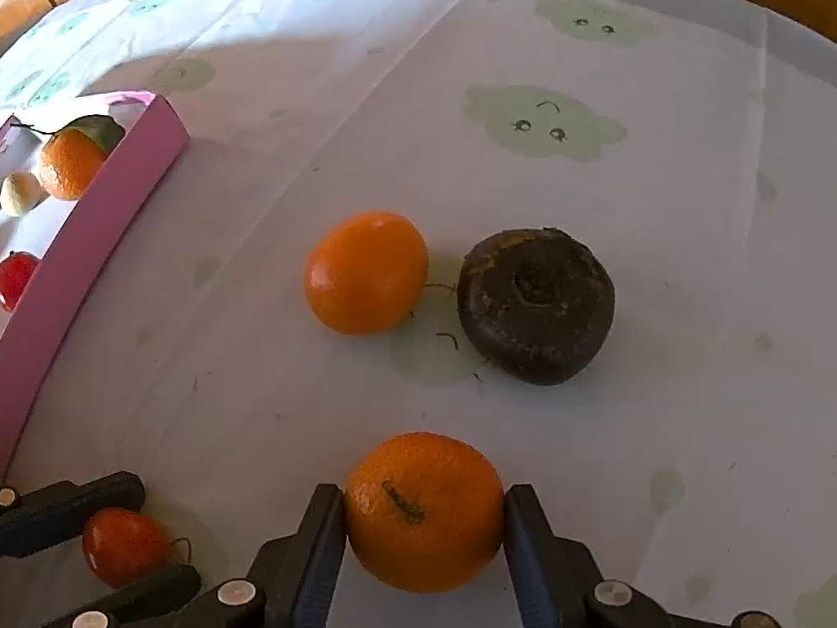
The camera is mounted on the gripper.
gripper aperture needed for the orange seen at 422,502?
1.4 in
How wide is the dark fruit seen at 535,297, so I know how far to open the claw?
1.8 in
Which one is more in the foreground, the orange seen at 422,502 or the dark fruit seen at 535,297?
The orange
